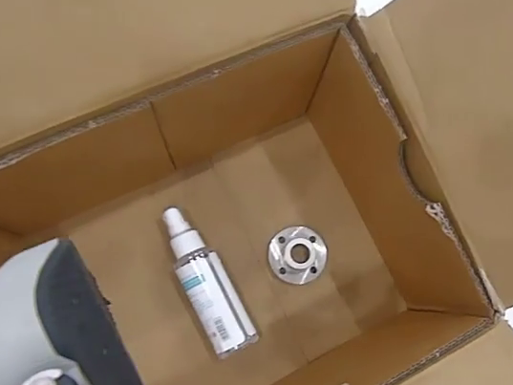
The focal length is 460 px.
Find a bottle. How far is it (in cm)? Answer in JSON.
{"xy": [206, 284], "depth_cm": 38.2}
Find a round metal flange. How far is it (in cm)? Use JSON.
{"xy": [295, 249], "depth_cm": 41.9}
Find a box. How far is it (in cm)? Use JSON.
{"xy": [96, 35], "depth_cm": 23.0}
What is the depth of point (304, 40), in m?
0.296
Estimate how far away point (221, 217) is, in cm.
41.3
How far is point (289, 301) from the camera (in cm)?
42.1
